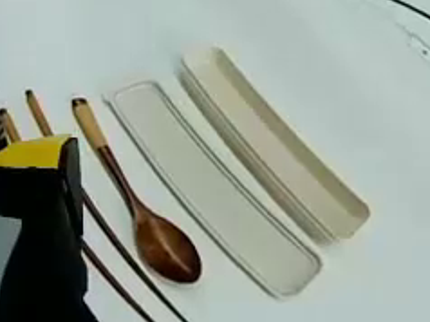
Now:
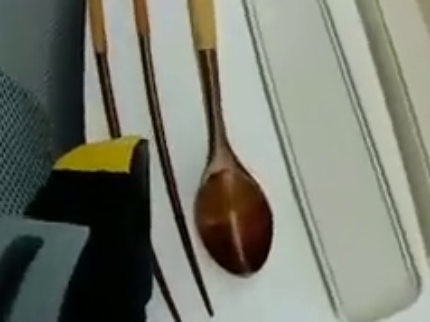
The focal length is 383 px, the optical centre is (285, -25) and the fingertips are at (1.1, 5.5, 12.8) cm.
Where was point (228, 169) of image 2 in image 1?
[149, 219]
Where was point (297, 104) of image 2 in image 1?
[175, 168]
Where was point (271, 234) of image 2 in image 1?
[197, 252]
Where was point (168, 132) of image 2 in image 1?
[98, 207]
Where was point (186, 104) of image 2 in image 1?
[102, 185]
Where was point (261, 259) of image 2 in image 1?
[198, 269]
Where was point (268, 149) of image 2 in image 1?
[169, 201]
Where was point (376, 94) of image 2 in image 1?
[227, 153]
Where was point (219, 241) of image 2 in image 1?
[163, 264]
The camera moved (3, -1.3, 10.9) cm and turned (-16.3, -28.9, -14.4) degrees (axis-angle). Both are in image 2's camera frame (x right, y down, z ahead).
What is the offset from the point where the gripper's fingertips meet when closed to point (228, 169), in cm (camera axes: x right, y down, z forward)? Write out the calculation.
Same point in image 1: (149, 219)
Lens distortion: too large to triangulate
Depth by eye ≈ 18.3 cm
Right of the camera ≈ -3.0 cm
Down from the camera ≈ 10.3 cm
From the fingertips = (right, down, depth) - fingertips = (-3.0, 10.3, 18.3) - (1.1, 5.5, 12.8) = (-4.1, 4.8, 5.5) cm
Would the fingertips close on that exact spot? no
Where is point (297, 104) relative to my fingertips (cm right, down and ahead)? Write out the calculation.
Same point in image 1: (175, 168)
Lens distortion: too large to triangulate
Depth by eye ≈ 22.2 cm
Right of the camera ≈ 0.7 cm
Down from the camera ≈ 7.8 cm
From the fingertips = (right, down, depth) - fingertips = (0.7, 7.8, 22.2) - (1.1, 5.5, 12.8) = (-0.4, 2.3, 9.4) cm
Would the fingertips close on that exact spot? no
